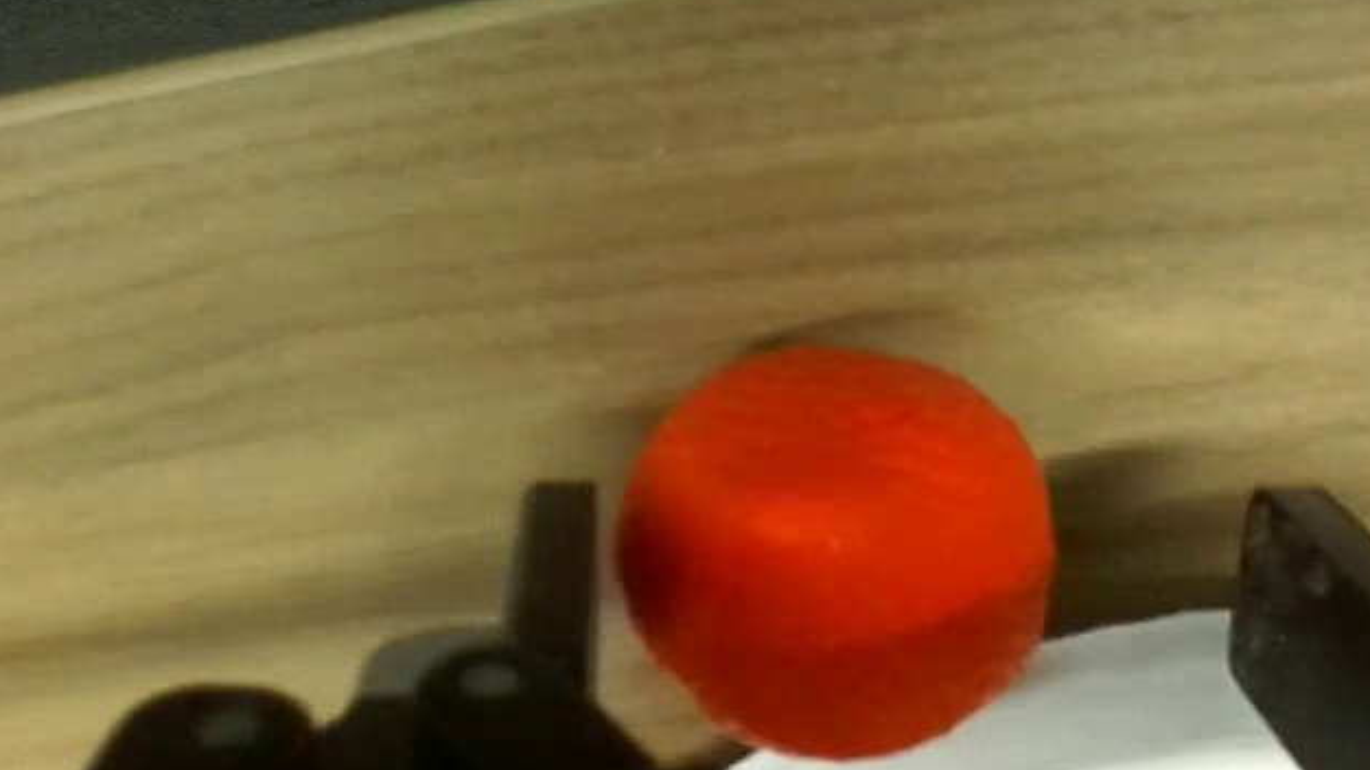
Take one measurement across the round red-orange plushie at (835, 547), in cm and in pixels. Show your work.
Real span: about 4.2 cm
Edge pixels: (822, 757), (848, 344)
Apparent span = sqrt((848 - 822)^2 + (757 - 344)^2) = 414 px
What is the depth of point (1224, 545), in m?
0.20
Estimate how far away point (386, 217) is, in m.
0.18
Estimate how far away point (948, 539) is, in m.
0.15
